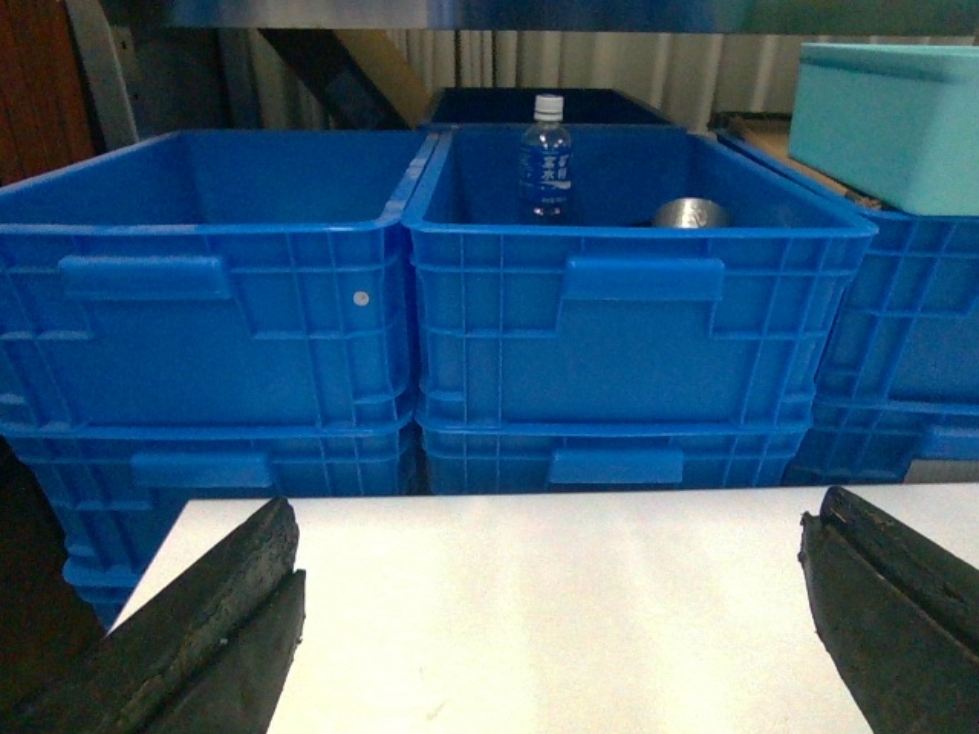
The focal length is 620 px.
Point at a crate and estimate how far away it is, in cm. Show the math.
Pixel: (592, 320)
Endpoints: (416, 273), (849, 278)
Size in pixels = √((849 − 416)² + (278 − 273)²) = 433 px
Physical size ≈ 29.7 cm
Depth = focal length × physical size / size in pixels = 620 × 29.7 / 433 = 42.5 cm
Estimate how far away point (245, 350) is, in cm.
43.2
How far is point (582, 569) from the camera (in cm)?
42.8
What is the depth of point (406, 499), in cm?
48.8
